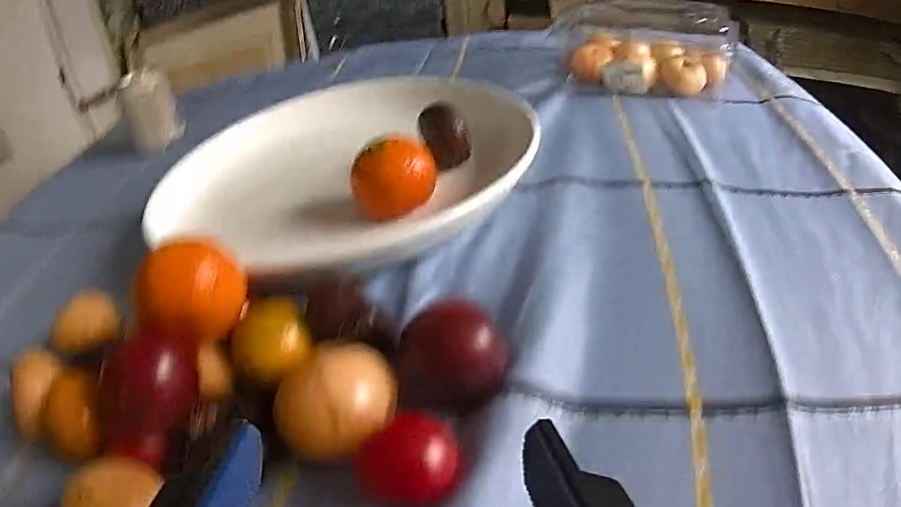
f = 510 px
If the pale round fruit at [108, 489] is towed to the right on screen, is it being pulled toward the red tomato at [409, 462]?
yes

If the red tomato at [409, 462] and the pale round fruit at [108, 489] traded places, would the pale round fruit at [108, 489] end up to the right or left of the red tomato at [409, 462]?
right

If the white plate at [265, 187] were dragged vertically to the bottom of the photo, would the bottom-left quarter contain it?
yes

Scanning the photo from top to bottom, which of the pale round fruit at [108, 489] or the dark fruit at [451, 360] would you reach first?
the dark fruit

Once the picture is rotated 180 degrees, which would have the larger top-origin y pixel value, the red tomato at [409, 462] or the dark fruit at [451, 360]?
the dark fruit

